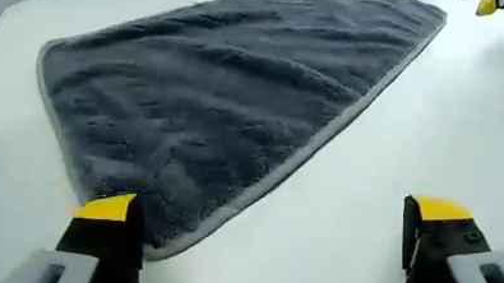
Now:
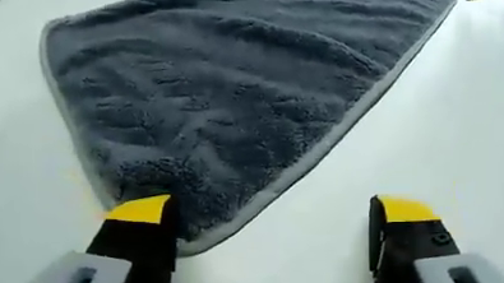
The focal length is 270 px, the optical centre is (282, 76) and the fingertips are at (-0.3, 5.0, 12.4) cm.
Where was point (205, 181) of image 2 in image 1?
[173, 193]
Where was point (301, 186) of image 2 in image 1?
[263, 204]
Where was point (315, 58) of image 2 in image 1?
[289, 84]
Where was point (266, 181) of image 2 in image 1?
[227, 198]
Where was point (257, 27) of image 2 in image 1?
[234, 55]
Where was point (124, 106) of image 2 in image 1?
[108, 125]
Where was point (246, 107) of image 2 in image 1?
[217, 130]
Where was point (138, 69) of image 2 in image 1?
[124, 91]
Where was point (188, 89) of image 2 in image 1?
[166, 112]
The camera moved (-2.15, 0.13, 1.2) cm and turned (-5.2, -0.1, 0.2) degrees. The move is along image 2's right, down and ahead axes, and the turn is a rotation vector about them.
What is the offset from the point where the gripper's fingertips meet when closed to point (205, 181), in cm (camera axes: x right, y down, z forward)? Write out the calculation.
Match in image 1: (173, 193)
Lens distortion: too large to triangulate
Depth by eye ≈ 12.6 cm
Right of the camera ≈ -3.9 cm
Down from the camera ≈ 5.3 cm
From the fingertips = (right, down, depth) − fingertips = (-3.9, 5.3, 12.6) − (-0.3, 5.0, 12.4) = (-3.6, 0.3, 0.2) cm
Would closing now pinch that exact spot? maybe
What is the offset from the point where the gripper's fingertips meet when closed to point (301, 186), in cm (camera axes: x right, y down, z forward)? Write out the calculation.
Match in image 1: (263, 204)
Lens distortion: too large to triangulate
Depth by eye ≈ 13.4 cm
Right of the camera ≈ 1.0 cm
Down from the camera ≈ 5.9 cm
From the fingertips = (right, down, depth) − fingertips = (1.0, 5.9, 13.4) − (-0.3, 5.0, 12.4) = (1.3, 0.9, 1.0) cm
Would closing now pinch that exact spot? maybe
